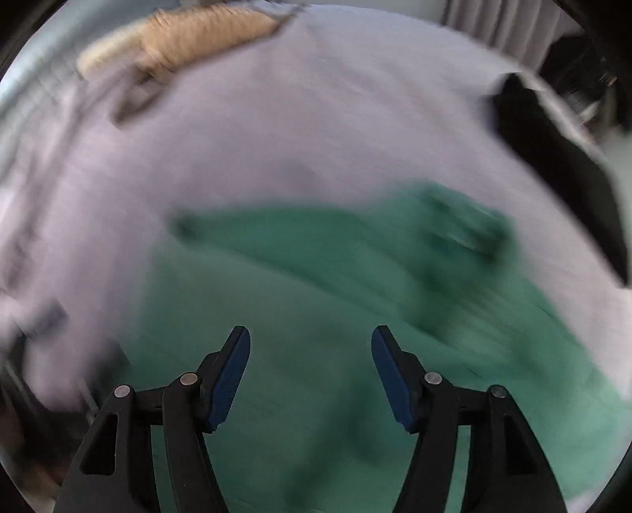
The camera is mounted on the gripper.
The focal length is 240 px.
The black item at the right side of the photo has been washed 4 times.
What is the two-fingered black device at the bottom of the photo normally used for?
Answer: It is used for gripping and picking up objects.
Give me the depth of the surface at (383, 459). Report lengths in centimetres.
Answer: 11.4
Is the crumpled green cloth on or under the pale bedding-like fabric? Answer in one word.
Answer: On
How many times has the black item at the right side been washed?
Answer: It has been washed 4 times.
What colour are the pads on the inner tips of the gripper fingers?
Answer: The pads are dark blue.
